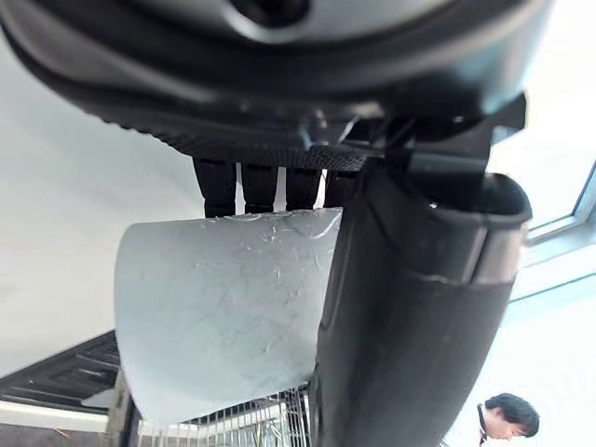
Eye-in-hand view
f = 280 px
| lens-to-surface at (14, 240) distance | 9 inches. |
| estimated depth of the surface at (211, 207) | 5 inches. |
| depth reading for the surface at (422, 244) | 2 inches. |
